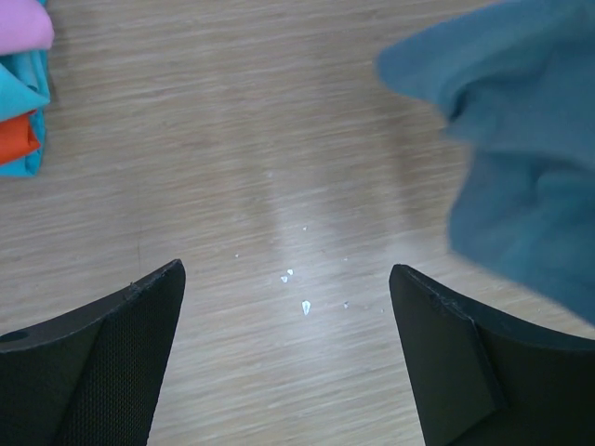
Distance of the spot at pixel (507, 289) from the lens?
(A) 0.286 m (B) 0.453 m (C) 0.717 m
(B)
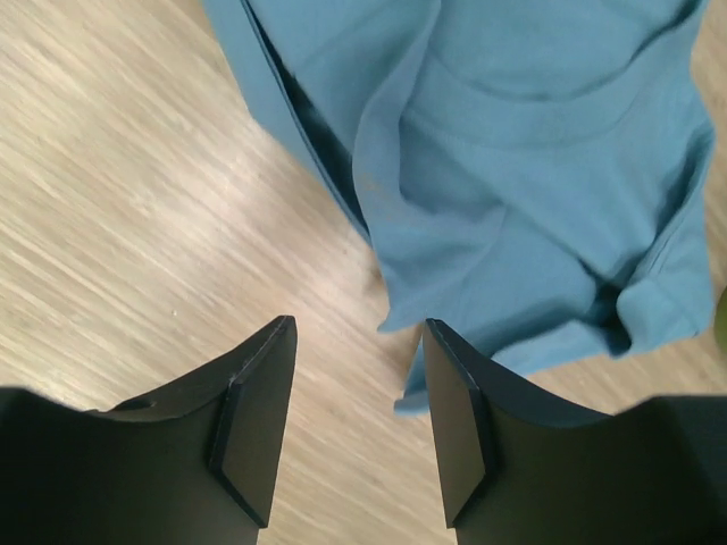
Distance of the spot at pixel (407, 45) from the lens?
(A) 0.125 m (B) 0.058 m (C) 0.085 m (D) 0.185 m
(D)
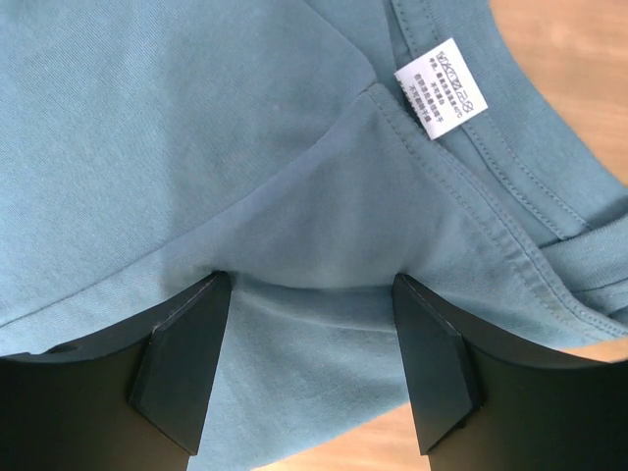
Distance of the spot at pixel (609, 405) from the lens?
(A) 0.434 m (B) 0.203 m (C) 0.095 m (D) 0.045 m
(D)
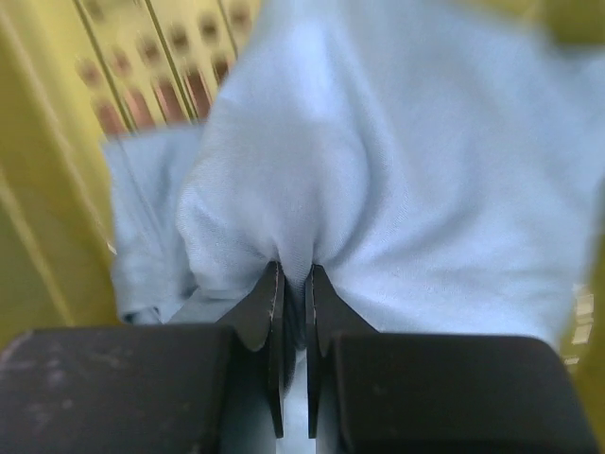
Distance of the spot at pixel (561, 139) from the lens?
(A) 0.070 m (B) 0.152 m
(B)
